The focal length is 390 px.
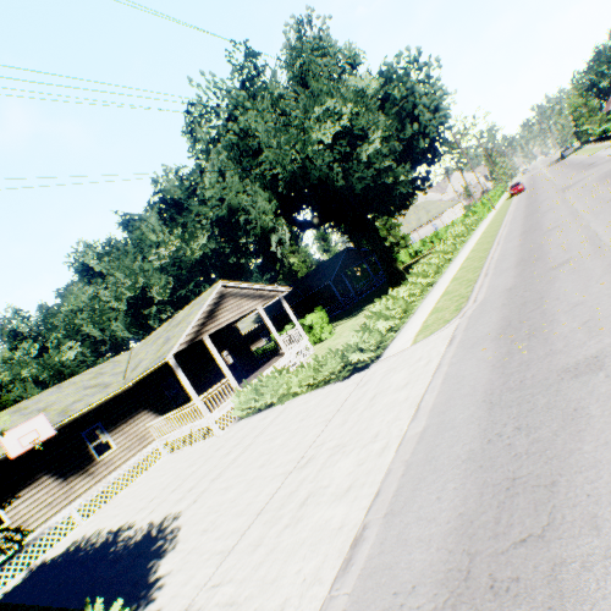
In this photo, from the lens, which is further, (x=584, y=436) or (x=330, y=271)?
(x=330, y=271)

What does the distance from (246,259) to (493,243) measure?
30499mm

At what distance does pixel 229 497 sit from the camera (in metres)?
10.4

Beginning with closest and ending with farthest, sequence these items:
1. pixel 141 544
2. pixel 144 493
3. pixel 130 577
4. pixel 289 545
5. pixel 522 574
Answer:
pixel 522 574
pixel 289 545
pixel 130 577
pixel 141 544
pixel 144 493

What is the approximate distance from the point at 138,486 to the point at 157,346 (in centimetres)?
707

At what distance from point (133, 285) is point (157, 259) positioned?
443 cm

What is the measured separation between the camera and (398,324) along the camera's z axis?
17.4 meters

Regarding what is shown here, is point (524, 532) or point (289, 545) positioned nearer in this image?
point (524, 532)

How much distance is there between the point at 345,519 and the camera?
6441 millimetres

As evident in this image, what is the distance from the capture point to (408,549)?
5069mm

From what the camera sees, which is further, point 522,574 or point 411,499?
point 411,499

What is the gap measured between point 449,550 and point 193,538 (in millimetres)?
6889

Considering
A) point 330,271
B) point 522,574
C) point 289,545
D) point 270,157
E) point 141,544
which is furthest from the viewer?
point 330,271

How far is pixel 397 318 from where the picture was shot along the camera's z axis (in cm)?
1849

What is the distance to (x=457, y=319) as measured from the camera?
14.2m

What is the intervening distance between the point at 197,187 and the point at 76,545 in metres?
30.9

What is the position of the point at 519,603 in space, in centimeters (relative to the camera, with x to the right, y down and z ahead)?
(207, 288, 365)

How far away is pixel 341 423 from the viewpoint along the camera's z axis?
10.8m

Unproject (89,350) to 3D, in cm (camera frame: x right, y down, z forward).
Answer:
(-3529, 741, 6303)

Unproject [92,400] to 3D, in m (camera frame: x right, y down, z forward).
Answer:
(-10.38, 4.64, 18.62)

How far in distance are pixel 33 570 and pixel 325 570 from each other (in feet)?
51.2

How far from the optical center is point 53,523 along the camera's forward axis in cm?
1614

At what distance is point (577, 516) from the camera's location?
4205mm
